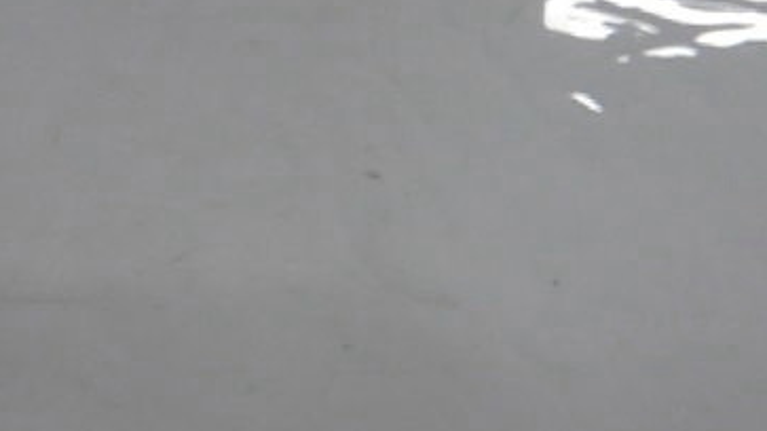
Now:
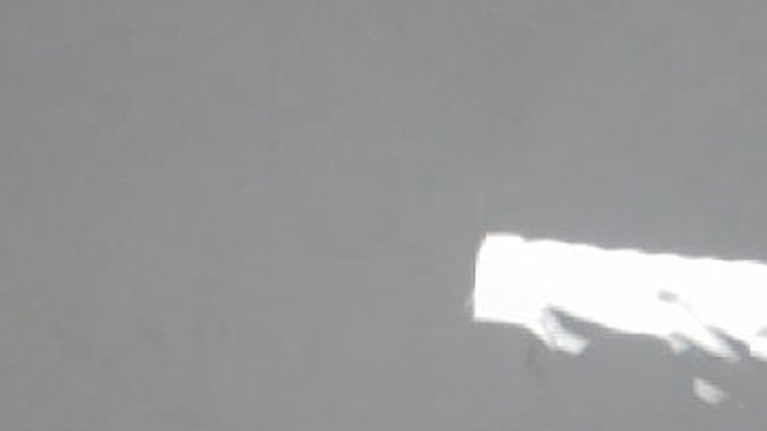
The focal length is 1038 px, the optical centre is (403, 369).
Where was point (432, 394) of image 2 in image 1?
out of view
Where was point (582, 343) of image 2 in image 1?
out of view
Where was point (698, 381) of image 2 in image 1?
out of view
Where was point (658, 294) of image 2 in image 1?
out of view
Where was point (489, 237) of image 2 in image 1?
out of view
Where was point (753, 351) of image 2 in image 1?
out of view
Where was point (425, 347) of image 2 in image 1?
out of view
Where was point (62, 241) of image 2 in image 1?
out of view
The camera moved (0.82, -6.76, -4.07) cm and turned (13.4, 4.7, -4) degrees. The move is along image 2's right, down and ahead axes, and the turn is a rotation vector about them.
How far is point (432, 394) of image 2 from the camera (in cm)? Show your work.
In image 1: out of view, so can't triangulate
Depth ≈ 21.8 cm
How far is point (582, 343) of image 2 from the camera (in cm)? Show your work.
In image 1: out of view, so can't triangulate
Depth ≈ 22.4 cm
